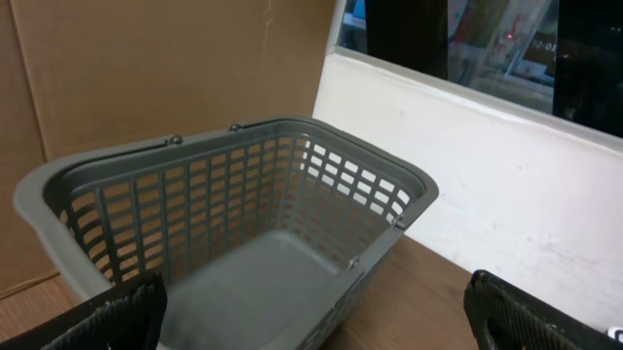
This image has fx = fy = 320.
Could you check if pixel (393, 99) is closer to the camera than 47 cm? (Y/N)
N
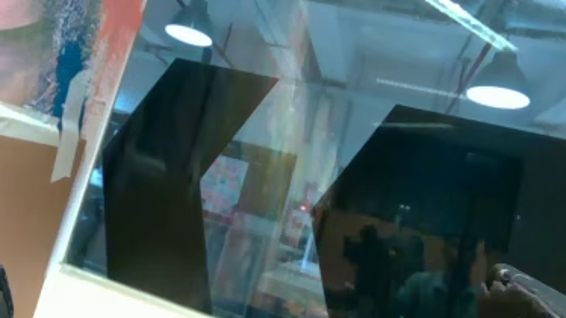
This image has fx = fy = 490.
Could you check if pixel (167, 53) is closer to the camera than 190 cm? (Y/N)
Y
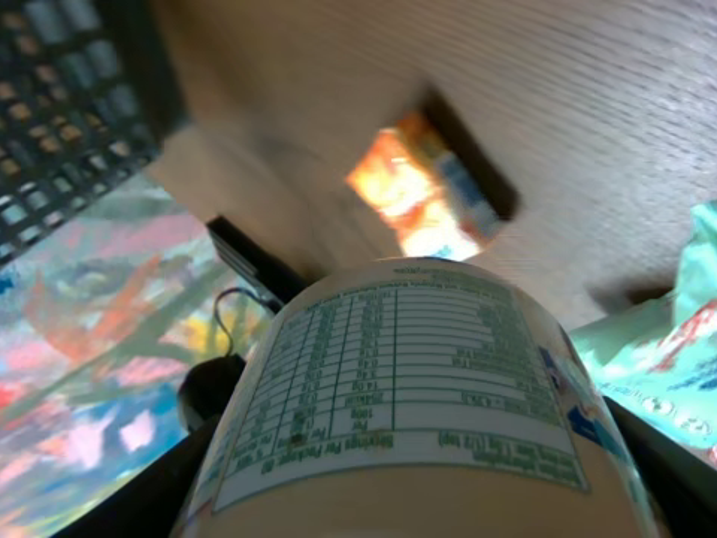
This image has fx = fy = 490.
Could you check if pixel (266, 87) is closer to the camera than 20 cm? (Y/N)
N
